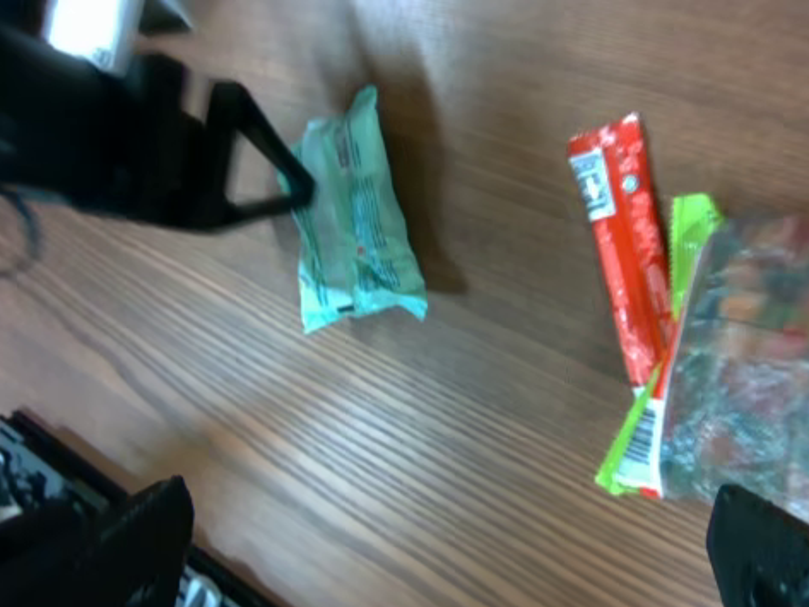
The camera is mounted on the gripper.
From fingertips to the red-and-white packet at <609, 156>, what's the distance?
[A] 21cm
[B] 15cm
Answer: A
